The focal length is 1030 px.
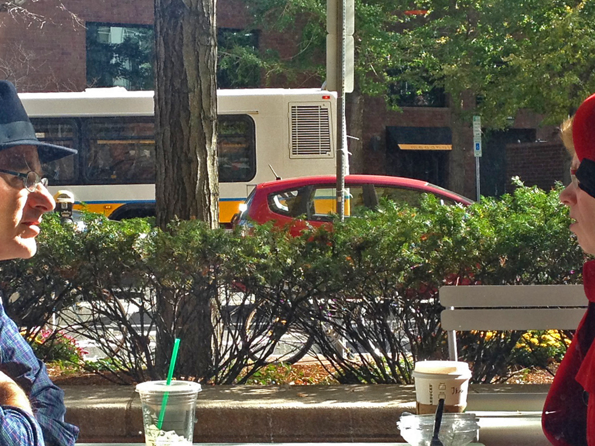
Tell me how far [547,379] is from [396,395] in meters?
1.30

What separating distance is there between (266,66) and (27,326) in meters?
19.1

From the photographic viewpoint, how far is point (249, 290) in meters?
5.07

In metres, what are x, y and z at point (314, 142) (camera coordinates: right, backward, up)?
(0.34, -20.13, 1.56)

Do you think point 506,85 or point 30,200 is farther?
point 506,85

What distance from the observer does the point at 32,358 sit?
2.56 metres

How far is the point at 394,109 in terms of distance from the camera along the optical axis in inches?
1063

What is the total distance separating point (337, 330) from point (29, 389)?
9.19 ft

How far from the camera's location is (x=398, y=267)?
502cm

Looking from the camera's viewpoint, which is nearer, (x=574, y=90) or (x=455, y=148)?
(x=574, y=90)

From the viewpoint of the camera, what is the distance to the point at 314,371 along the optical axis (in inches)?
215

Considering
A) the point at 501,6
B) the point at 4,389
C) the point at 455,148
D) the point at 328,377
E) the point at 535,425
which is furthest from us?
the point at 455,148

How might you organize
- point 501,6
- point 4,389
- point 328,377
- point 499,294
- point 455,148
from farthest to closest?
point 455,148 > point 501,6 > point 328,377 > point 499,294 > point 4,389

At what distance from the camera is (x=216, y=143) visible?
6.22m

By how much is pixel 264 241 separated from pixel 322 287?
0.37 m

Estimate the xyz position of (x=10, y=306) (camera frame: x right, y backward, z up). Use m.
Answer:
(-1.47, -5.26, -0.43)

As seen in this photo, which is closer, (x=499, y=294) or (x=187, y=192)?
(x=499, y=294)

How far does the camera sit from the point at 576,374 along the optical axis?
2269mm

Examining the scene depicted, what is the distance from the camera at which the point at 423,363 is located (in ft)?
8.23

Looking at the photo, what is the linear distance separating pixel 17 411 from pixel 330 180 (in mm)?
12596

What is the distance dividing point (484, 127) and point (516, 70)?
4193 millimetres

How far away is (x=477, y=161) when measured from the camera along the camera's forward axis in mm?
27243

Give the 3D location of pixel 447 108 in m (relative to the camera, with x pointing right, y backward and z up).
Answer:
(4.23, -29.42, 3.24)
